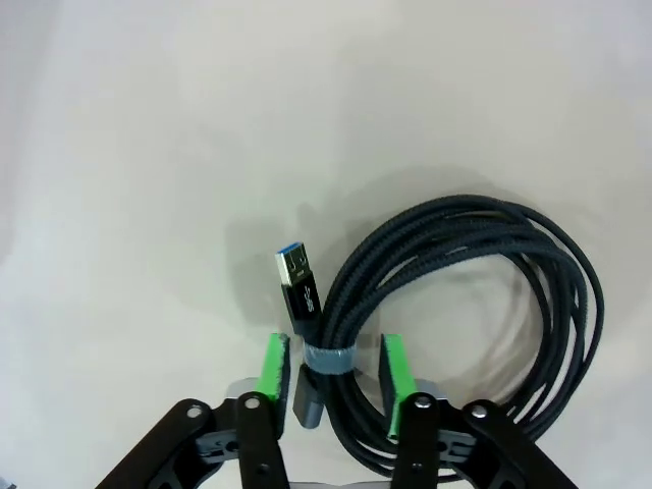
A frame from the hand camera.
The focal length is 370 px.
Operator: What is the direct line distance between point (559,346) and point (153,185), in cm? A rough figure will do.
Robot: 20 centimetres
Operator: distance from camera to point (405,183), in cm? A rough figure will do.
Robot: 14 centimetres
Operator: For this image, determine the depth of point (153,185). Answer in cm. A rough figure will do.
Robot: 14 centimetres
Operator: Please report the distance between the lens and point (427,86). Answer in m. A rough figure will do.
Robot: 0.13 metres
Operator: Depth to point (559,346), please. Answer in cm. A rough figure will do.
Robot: 15 centimetres
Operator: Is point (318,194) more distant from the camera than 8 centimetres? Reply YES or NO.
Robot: YES
